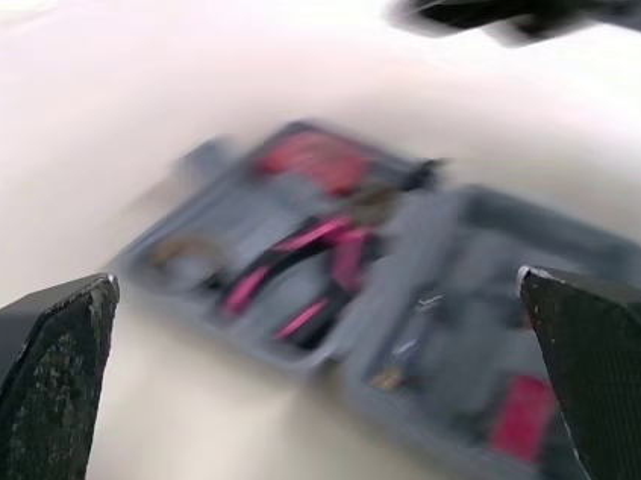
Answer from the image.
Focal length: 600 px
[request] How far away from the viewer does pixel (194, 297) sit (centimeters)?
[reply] The depth is 28.4 centimeters.
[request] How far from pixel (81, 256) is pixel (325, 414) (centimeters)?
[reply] The distance is about 15.2 centimeters.
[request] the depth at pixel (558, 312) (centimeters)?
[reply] Roughly 9.6 centimeters from the viewpoint.
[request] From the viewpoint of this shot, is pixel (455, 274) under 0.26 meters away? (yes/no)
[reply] no
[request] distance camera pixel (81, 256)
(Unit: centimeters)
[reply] I'd say 30.6 centimeters.
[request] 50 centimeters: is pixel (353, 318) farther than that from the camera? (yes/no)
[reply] no
